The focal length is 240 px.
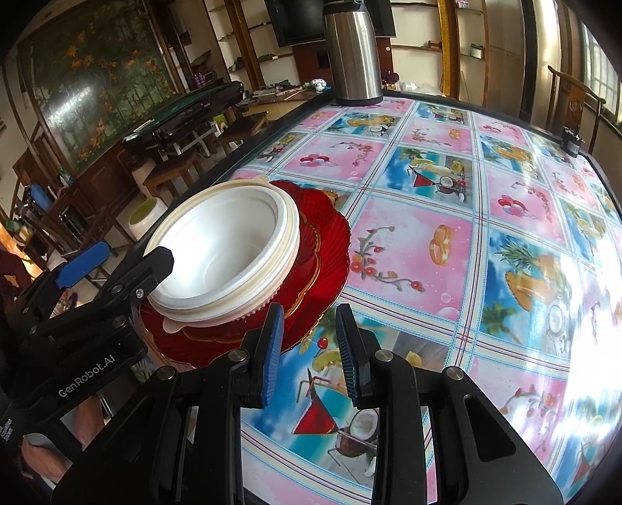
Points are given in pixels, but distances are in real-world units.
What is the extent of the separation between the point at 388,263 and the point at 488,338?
0.118 m

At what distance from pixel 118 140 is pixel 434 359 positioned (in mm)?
3131

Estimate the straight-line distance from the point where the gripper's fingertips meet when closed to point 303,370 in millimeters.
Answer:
67

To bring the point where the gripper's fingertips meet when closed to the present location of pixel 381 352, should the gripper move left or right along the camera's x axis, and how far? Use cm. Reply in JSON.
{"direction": "right", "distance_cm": 2.5}

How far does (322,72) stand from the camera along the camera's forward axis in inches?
79.59

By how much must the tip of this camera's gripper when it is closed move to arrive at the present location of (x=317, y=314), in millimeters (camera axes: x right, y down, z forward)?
(4, 2, 20)

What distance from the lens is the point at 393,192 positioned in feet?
0.896

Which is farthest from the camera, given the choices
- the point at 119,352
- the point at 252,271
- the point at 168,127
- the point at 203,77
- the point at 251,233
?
the point at 203,77

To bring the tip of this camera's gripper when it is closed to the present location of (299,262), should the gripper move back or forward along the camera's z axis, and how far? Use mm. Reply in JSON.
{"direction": "forward", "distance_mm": 58}

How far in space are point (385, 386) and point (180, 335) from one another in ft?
0.514

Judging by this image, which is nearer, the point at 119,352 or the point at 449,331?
the point at 119,352

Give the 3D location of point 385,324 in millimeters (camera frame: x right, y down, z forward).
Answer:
(62, 56, 180)

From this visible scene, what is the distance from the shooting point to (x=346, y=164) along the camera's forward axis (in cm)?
33.1

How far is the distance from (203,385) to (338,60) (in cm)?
63.3

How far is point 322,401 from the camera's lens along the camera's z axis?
0.496 feet

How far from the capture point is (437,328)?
166mm

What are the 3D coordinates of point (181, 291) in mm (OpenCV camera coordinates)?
(-108, 32, 183)

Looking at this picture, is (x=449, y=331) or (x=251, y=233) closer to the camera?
(x=449, y=331)

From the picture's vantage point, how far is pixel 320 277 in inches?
6.78

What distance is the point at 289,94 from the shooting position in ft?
7.073

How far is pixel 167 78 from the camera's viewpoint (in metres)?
2.082

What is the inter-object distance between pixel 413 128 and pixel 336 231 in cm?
34.0

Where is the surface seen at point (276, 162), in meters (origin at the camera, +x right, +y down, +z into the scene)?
(-0.050, -0.147, 0.365)

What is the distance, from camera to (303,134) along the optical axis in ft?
1.382

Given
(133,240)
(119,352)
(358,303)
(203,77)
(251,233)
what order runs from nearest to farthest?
(119,352), (358,303), (251,233), (133,240), (203,77)

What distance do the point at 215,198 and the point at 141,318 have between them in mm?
135

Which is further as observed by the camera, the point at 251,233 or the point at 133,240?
the point at 133,240
